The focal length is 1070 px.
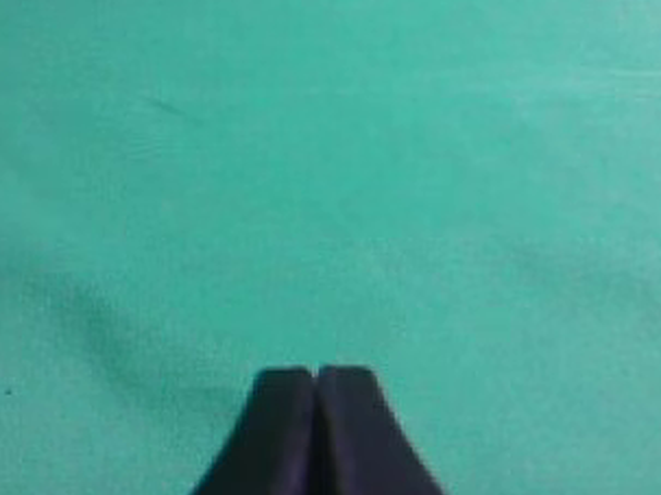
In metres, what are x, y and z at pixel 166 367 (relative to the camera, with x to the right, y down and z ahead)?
(-0.045, 0.033, 0.295)

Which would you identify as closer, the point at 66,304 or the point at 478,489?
the point at 478,489

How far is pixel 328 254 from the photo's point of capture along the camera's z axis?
1.064ft

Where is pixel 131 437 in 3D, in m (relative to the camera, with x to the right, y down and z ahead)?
(-0.051, 0.049, 0.280)

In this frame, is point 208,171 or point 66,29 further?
point 66,29

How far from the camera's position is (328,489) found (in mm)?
96

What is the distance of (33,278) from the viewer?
0.321m

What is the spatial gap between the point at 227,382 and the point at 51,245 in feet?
0.262

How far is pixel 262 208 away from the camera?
339mm

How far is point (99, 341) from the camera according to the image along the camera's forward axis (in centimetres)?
30.3

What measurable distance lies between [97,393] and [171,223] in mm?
66

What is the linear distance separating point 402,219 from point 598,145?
7.4cm

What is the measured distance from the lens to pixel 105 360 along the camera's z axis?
298 millimetres

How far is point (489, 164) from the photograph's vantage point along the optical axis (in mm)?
351

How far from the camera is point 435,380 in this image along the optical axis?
291 millimetres

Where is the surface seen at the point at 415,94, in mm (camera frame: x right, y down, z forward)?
(30, -54, 378)

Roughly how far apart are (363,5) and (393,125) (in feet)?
0.247

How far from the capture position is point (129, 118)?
0.374 meters

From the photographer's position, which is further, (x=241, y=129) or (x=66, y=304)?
(x=241, y=129)

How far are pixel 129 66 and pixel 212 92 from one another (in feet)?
0.120

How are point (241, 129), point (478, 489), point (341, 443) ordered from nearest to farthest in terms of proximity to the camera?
point (341, 443) → point (478, 489) → point (241, 129)

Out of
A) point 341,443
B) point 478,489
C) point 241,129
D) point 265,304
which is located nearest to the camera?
point 341,443

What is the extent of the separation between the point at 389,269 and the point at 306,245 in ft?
0.088
